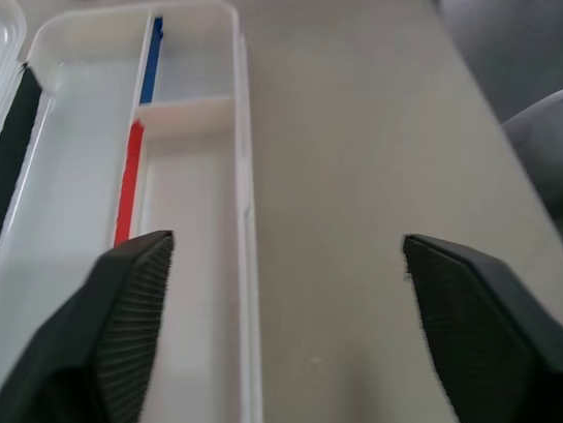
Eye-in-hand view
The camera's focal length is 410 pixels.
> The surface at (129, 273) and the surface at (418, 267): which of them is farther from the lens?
The surface at (418, 267)
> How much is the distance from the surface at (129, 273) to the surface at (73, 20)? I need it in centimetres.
15.2 centimetres
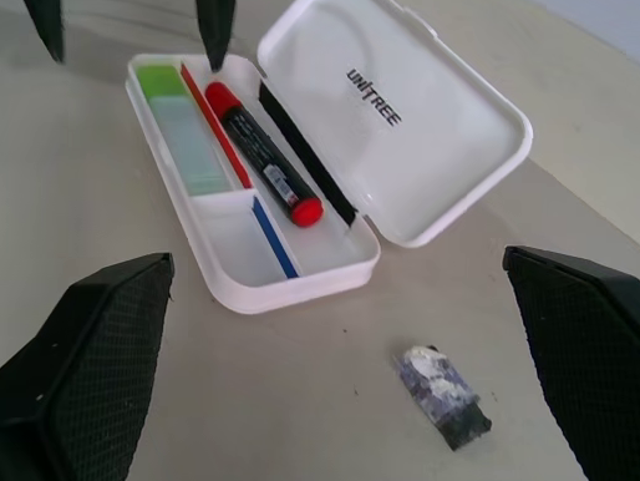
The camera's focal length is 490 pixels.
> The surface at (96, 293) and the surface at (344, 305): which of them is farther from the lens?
The surface at (344, 305)
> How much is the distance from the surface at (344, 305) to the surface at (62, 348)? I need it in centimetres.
18.6 centimetres
